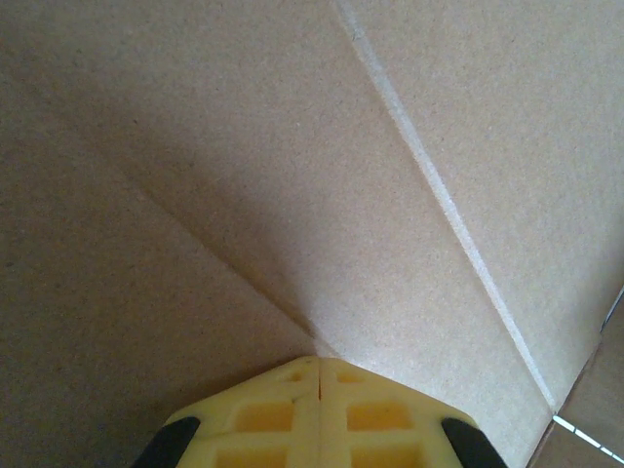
Question: Guess how far pixel <344, 427> is from the lens. Report lengths in cm. A rough figure will do.
Answer: approximately 6 cm

Question: Work out how far pixel <97, 335> is from the camera's viewpoint. Report lengths in cm. A rough figure will do.
Answer: approximately 6 cm

Question: In this picture, how far from the camera is pixel <185, 218> in cm? A rough figure will do.
Answer: approximately 7 cm

